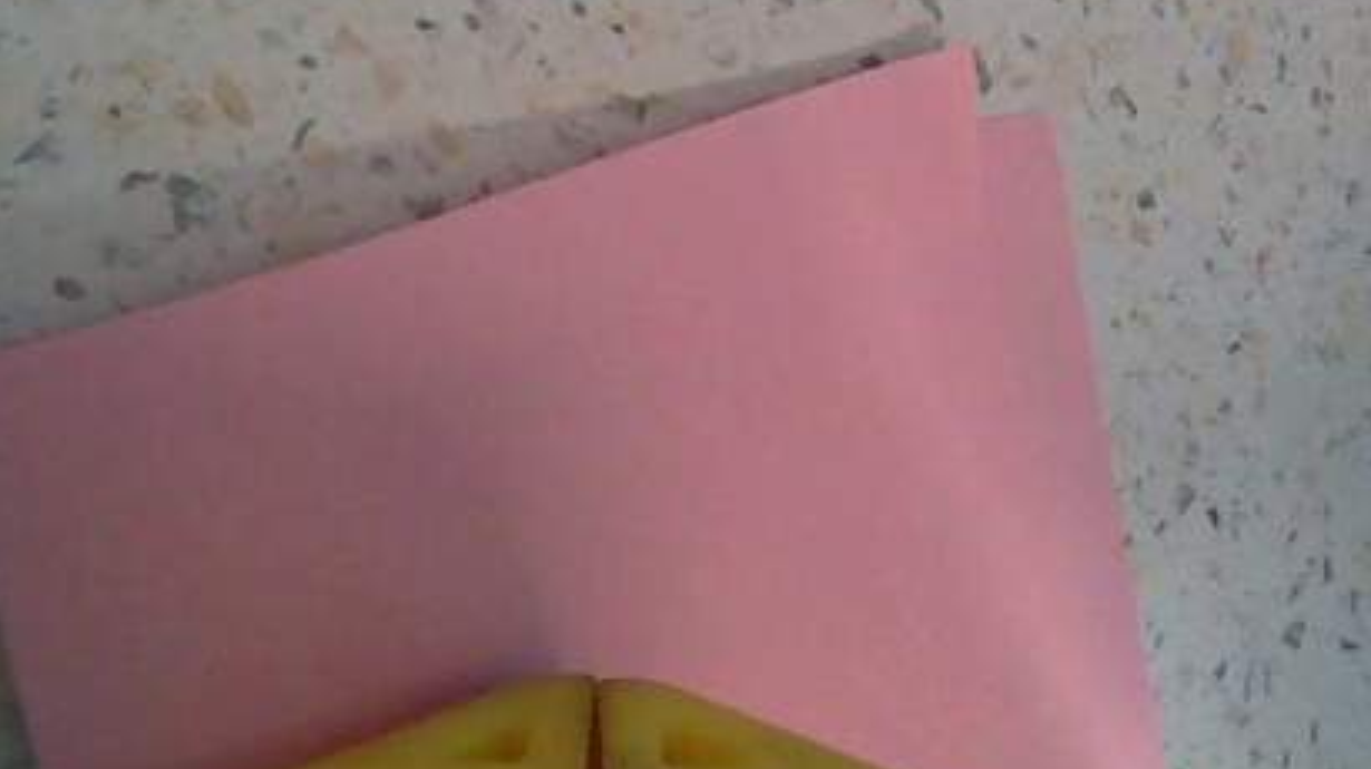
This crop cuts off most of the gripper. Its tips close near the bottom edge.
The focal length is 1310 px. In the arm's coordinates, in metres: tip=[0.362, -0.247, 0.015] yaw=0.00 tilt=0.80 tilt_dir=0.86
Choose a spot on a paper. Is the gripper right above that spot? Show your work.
Paper: pixel (543, 426)
Going straight down, the gripper lands at: (568, 741)
Error right in the image ≈ -0.003 m
Error up in the image ≈ 0.023 m
Image right, in the arm's axes = (cos(yaw), sin(yaw)) = (cos(0.00), sin(0.00)) = (1.000, 0.000)
Image up, in the arm's axes = (-sin(yaw), cos(yaw)) = (0.000, 1.000)
Move = error right × image right + error up × image up = -0.003 × (1.000, 0.000) + 0.023 × (0.000, 1.000) = (-0.003, 0.023) m
New position = tip + move = (0.362, -0.247) + (-0.003, 0.023) = (0.359, -0.224) m
Length of the move = √((-0.003)² + 0.023²) = 0.023 m
Lined up (within 0.02 m)? 0.023 ≥ 0.02, so no
